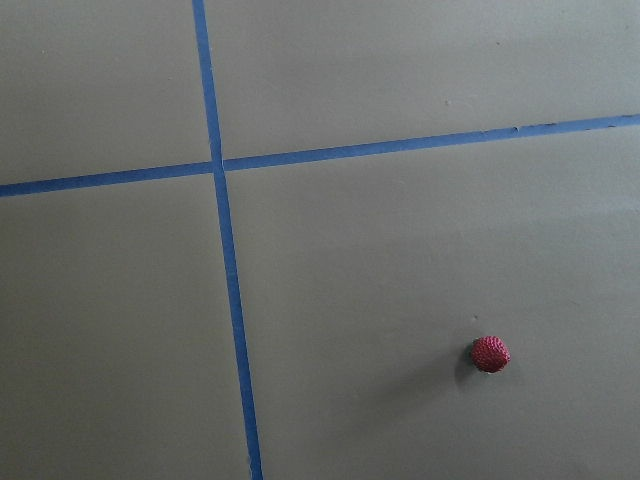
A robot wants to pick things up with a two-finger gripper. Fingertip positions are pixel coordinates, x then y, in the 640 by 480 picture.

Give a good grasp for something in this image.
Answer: [[470, 324], [491, 380]]

